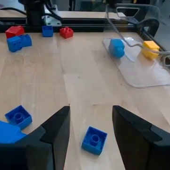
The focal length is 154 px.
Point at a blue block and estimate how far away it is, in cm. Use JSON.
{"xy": [94, 139], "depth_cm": 24.6}
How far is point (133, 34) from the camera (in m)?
0.55
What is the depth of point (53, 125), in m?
0.07
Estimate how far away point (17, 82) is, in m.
0.34
